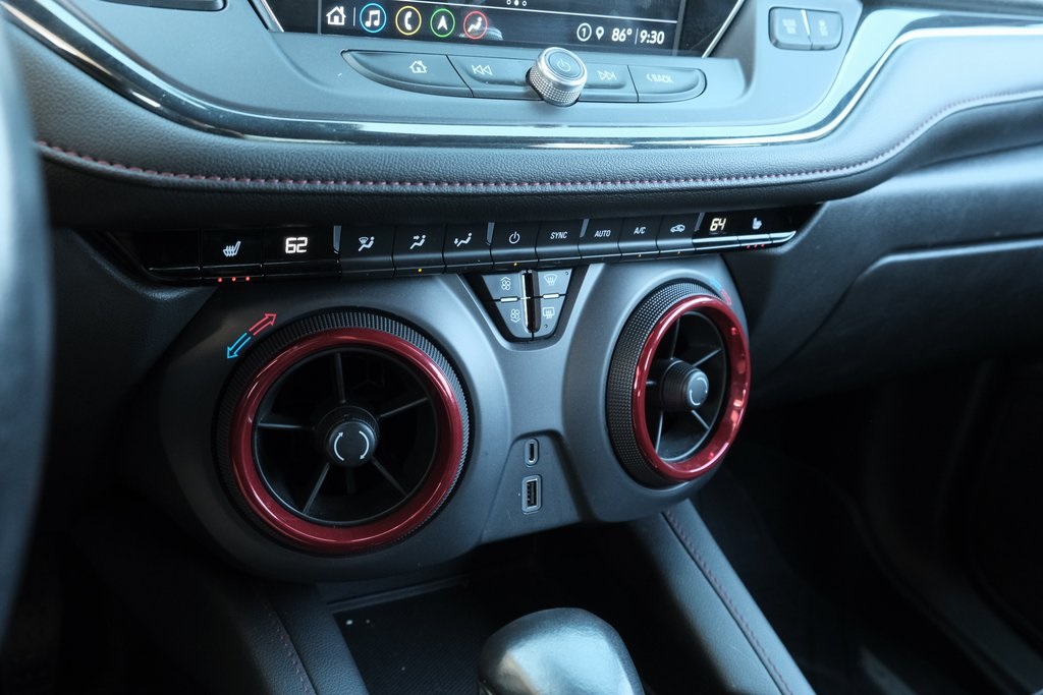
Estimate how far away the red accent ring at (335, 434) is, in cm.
37.1
